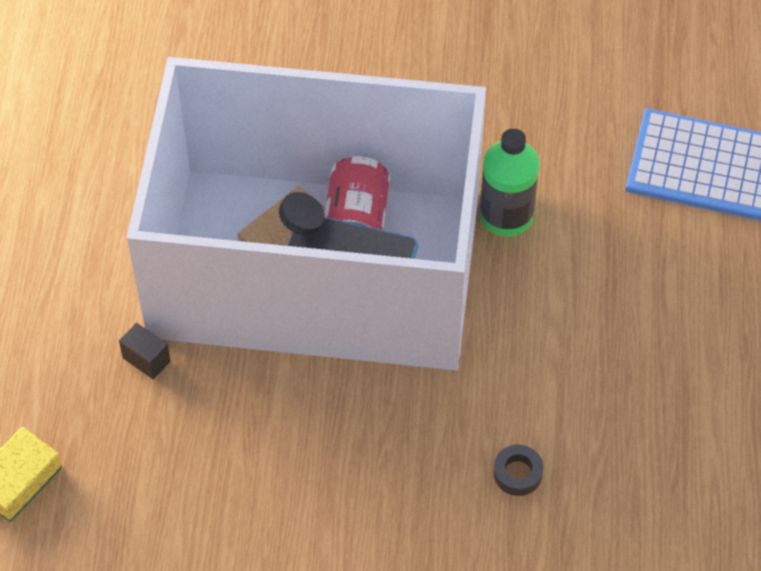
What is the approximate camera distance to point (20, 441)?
228.8 cm

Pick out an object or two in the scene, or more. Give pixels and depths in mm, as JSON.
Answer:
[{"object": "bottle", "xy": [509, 185], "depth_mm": 2387}, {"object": "block", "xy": [145, 350], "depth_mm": 2345}]

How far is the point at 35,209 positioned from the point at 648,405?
2.645ft

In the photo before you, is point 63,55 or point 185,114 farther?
point 63,55

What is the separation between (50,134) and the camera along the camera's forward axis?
2566mm

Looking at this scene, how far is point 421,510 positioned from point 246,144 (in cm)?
52.0

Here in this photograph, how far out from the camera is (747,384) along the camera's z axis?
7.767 feet

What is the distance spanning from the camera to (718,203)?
8.171 ft

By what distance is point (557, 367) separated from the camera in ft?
7.809

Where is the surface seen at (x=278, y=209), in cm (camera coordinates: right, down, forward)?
(-12.8, -9.5, 247.3)

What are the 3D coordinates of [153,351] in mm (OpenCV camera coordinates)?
(-269, 78, 2344)

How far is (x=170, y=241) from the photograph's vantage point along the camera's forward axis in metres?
2.214

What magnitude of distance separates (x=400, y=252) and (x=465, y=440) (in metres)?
0.234

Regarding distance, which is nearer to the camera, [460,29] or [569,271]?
[569,271]

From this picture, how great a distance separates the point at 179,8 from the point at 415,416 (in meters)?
0.701

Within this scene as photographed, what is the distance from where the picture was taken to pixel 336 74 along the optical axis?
2.340m

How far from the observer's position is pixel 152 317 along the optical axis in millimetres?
2359

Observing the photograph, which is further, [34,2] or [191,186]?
[34,2]
